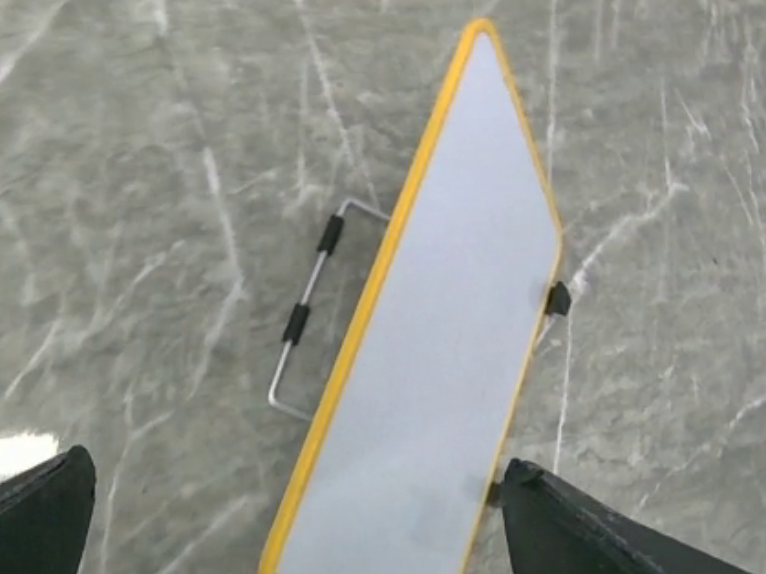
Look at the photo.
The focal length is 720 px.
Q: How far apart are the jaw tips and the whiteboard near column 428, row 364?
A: Roughly 221 millimetres
